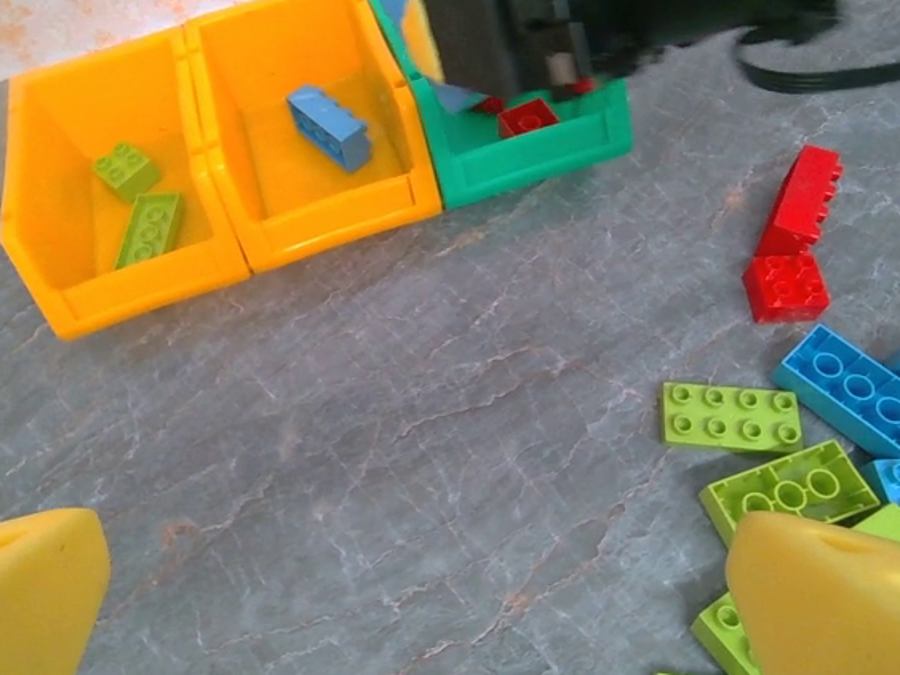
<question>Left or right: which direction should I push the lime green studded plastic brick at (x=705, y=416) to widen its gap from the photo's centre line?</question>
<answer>right</answer>
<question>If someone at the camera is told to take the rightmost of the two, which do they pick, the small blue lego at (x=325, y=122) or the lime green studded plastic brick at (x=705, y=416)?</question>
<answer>the lime green studded plastic brick</answer>
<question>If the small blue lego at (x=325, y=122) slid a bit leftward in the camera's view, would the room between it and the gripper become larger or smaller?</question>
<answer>larger</answer>
